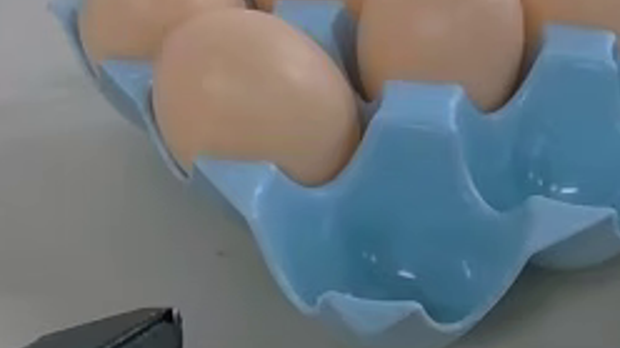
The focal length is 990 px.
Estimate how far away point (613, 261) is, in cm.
21.7
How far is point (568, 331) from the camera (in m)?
0.20
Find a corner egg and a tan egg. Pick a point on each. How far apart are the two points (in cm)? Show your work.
Corner egg: at (446, 18), depth: about 21.1 cm
Tan egg: at (246, 86), depth: about 19.1 cm
Offset in the image plane: about 4.3 cm
Depth offset = 21.1 - 19.1 = 2.0 cm
Straight-line distance = sqrt(offset in the image plane^2 + depth offset^2) = sqrt(4.3^2 + 2.0^2) = 4.7 cm
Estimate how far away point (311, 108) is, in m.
0.19
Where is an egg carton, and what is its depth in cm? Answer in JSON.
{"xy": [401, 254], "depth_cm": 19.4}
